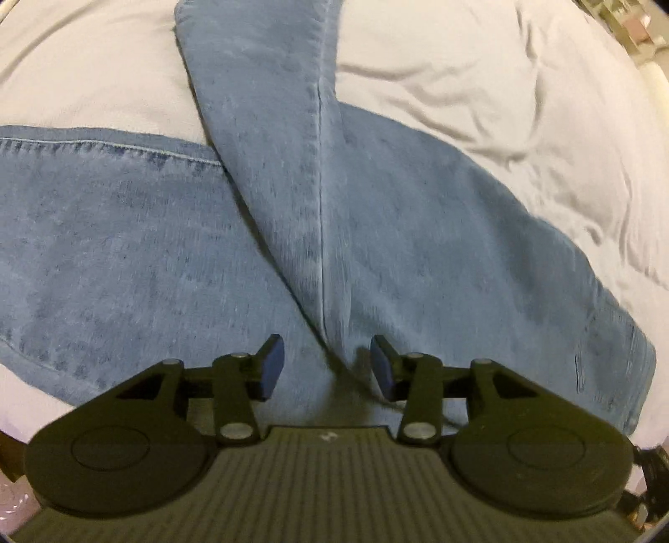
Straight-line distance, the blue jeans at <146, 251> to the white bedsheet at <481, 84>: 0.367m.
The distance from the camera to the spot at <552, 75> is 0.299m.
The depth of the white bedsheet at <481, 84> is 0.281m.
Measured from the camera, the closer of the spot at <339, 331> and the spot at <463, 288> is the spot at <339, 331>.
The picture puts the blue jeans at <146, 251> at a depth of 0.153m.
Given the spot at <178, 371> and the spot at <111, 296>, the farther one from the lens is the spot at <111, 296>.
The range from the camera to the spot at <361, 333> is 0.165m.
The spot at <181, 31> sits 0.183m from the camera.
